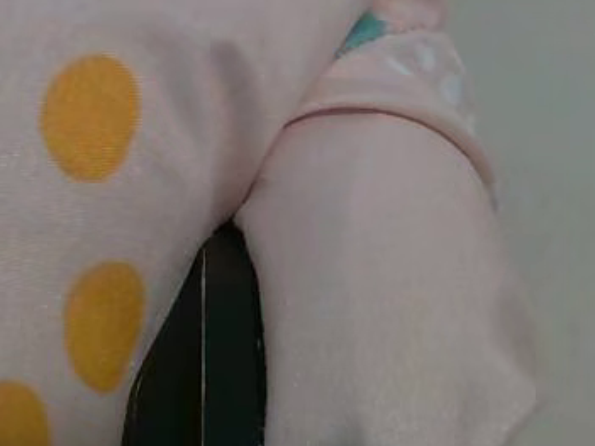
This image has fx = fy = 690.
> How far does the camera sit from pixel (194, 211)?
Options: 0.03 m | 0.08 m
0.08 m
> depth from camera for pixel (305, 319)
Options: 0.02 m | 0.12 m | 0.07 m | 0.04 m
0.07 m
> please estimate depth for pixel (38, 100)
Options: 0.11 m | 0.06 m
0.06 m
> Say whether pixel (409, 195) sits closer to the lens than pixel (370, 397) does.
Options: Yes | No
No
